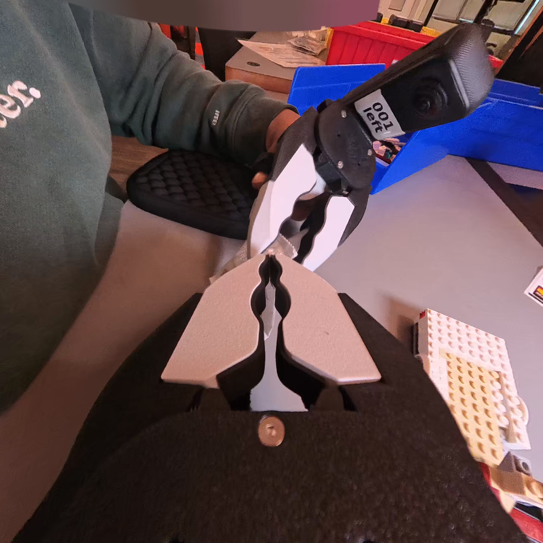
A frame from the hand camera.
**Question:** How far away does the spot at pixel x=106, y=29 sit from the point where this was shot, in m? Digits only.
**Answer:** 0.225

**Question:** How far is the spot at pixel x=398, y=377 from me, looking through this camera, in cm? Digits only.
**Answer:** 6.4

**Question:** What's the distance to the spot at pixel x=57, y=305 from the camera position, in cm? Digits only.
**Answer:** 16.7

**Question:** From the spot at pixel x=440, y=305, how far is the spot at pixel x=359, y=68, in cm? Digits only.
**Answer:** 44.3

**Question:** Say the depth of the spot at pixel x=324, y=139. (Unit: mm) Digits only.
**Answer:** 174

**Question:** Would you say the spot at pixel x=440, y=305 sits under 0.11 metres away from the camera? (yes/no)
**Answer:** No.

